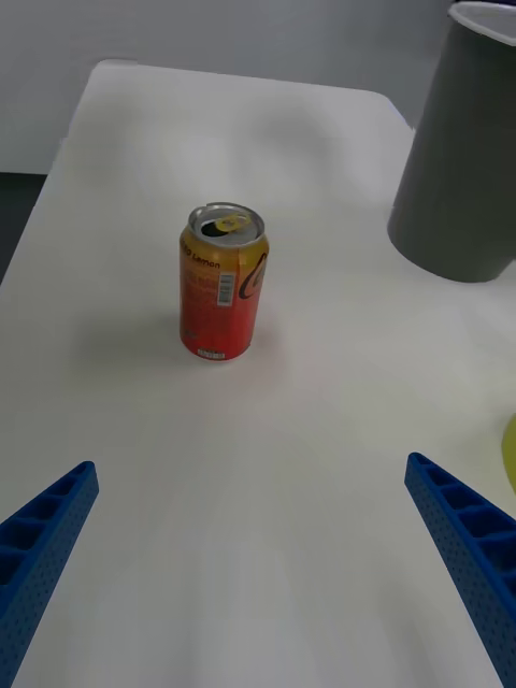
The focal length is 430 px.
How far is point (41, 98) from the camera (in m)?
1.537
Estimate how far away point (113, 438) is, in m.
0.306
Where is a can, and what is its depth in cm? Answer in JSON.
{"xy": [223, 261], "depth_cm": 28.9}
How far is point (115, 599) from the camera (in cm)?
24.1
